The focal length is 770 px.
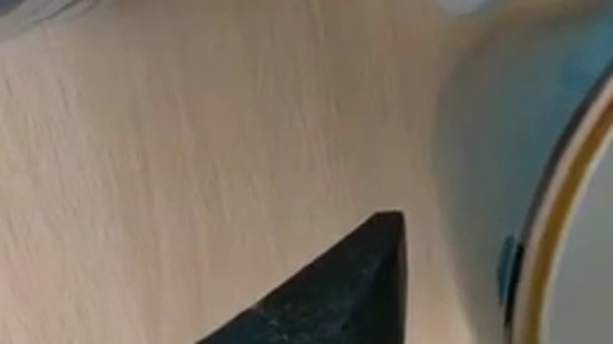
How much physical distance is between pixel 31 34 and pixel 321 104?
68 millimetres

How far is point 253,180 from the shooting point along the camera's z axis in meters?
0.20

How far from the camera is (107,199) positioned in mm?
199

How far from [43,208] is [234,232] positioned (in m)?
0.04

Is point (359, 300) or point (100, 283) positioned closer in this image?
point (359, 300)

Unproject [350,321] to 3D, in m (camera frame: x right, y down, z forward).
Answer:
(0.004, 0.014, 0.074)

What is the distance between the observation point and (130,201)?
7.84 inches

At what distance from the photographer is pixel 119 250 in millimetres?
202

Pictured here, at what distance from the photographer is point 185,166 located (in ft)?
0.65

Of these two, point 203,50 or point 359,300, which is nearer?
point 359,300

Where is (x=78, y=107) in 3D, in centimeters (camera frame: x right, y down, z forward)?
(-5.3, -1.6, 19.4)

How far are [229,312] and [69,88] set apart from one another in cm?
6.8

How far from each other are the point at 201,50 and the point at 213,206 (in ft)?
0.13

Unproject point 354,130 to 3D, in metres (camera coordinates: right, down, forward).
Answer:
(0.013, -0.011, 0.197)

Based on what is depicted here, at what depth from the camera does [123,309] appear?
205mm

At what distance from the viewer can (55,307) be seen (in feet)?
0.67

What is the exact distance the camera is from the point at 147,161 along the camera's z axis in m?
0.20

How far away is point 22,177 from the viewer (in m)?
0.20

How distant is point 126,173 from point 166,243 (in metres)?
0.02
